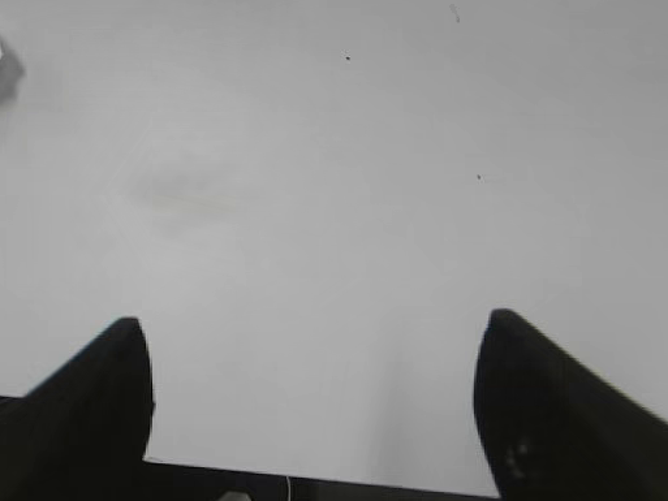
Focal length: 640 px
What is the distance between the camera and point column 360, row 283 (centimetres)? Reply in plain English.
Roughly 32.0 cm.
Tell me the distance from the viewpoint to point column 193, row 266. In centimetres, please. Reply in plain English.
Roughly 32.5 cm.
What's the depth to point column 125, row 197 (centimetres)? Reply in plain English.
Somewhere near 33.1 cm.
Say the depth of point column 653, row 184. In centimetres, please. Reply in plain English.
That's 32.0 cm.
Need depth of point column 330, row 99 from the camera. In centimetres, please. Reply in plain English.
Depth: 33.3 cm.
